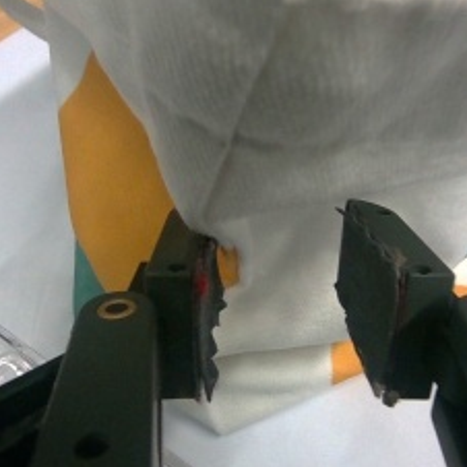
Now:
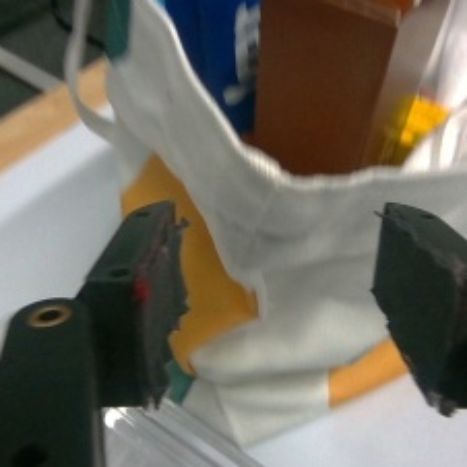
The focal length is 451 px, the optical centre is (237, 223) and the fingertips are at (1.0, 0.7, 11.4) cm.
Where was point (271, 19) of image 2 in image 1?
out of view
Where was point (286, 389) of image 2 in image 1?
[279, 366]
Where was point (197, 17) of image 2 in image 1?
out of view
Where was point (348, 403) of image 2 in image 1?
[354, 379]
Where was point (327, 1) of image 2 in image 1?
out of view
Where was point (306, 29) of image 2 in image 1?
out of view
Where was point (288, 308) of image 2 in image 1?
[282, 270]
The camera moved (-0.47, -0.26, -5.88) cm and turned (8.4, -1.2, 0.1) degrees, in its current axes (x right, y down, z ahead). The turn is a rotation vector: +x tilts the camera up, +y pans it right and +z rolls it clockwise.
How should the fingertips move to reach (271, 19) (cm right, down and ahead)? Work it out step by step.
In image 1: out of view, so can't triangulate
Estimated depth ≈ 15.4 cm
Right of the camera = (x - centre x) * depth / focal length = (271 - 237) * 15.4 / 451 = 1.2 cm
Down from the camera = (y - centre y) * depth / focal length = (19 - 223) * 15.4 / 451 = -7.0 cm
Offset = (right, down, depth) - fingertips = (1.2, -7.0, 15.4) - (1.0, 0.7, 11.4) = (0.2, -7.7, 4.0) cm
Is that point where the fingertips would close? no
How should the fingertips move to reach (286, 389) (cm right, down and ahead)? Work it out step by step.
In image 1: (279, 366)
Lens distortion: small
With the camera's turn undone = (279, 366) rotated by (-8.4, 1.2, -0.1) degrees = (292, 443)
Disparity in y = 443 - 389 = 54 px
Pixels from centre = 443 - 223 = 220 px
Depth = (focal length * move down - pixels from centre * move ahead) / disparity = (451 * (-0.26) - 220 * (-5.88)) / 54 = (-117.26 - (-1293.6)) / 54 = 1176.34 / 54 = 21.8 cm
Right of the camera = (x - centre x) * depth / focal length = (286 - 237) * 21.8 / 451 = 2.4 cm
Down from the camera = (y - centre y) * depth / focal length = (389 - 223) * 21.8 / 451 = 8.0 cm
Offset = (right, down, depth) - fingertips = (2.4, 8.0, 21.8) - (1.0, 0.7, 11.4) = (1.4, 7.3, 10.4) cm
Is that point where the fingertips would close? no
